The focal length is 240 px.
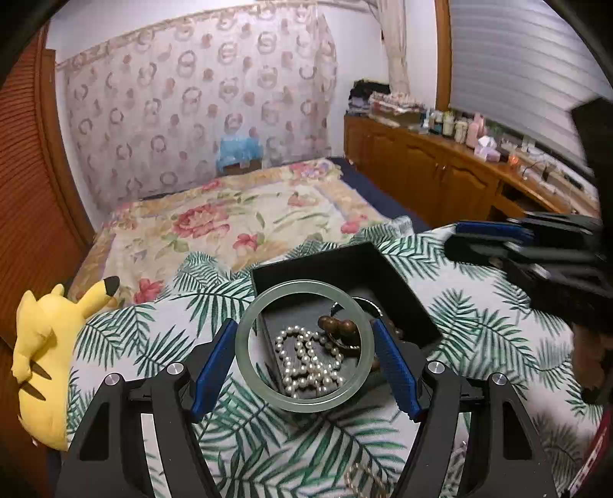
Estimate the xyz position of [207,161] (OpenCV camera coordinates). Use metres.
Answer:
(-0.820, -0.822, 1.714)

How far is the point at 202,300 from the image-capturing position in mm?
259

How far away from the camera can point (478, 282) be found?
0.264 m

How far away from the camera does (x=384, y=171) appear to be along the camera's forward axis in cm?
167.7

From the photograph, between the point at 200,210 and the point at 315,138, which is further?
the point at 315,138

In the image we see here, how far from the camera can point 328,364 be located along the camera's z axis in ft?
0.630

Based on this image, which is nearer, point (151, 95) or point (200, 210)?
point (200, 210)

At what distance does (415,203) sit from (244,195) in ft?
3.698

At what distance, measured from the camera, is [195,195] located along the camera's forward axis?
44.68 inches

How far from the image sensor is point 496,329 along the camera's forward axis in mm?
208

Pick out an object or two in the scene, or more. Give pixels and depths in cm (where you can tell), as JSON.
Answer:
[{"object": "pearl necklace", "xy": [310, 364]}, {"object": "leaf-print cloth", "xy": [268, 441], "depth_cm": 14.9}, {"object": "yellow plush toy", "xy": [42, 360]}, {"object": "black jewelry box", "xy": [345, 264], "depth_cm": 24.4}, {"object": "pale green bangle", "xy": [245, 345]}]

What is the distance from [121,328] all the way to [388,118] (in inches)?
73.63

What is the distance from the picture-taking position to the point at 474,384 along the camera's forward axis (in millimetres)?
63

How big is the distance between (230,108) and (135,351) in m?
1.916

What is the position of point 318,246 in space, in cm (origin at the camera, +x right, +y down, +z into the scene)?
(3.4, -4.1, 67.0)

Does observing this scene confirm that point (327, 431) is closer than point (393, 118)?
Yes

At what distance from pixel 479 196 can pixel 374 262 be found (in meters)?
1.173

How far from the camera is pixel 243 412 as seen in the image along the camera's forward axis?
0.168 metres
